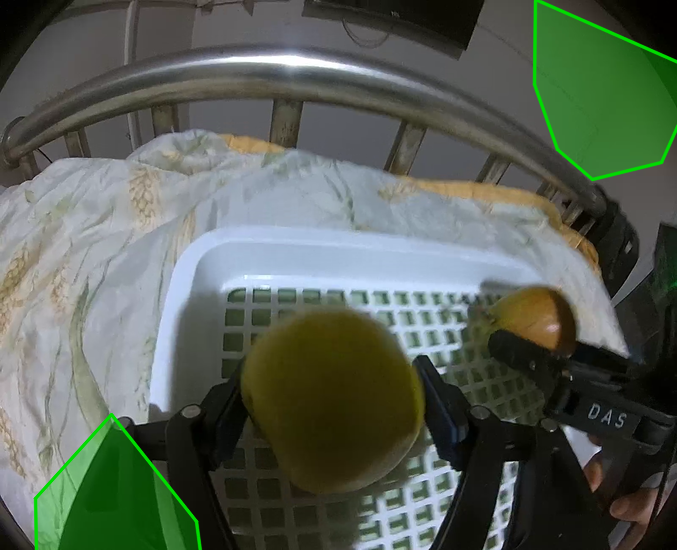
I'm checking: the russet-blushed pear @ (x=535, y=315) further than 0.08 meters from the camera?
yes
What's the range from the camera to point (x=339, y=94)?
0.198 meters
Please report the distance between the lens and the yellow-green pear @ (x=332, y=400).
0.072 meters
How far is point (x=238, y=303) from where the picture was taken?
0.150 meters
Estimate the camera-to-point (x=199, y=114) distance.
0.202 meters
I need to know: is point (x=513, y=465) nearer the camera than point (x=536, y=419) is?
yes
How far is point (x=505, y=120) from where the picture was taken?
0.224 meters
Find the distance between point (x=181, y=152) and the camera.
0.192 meters
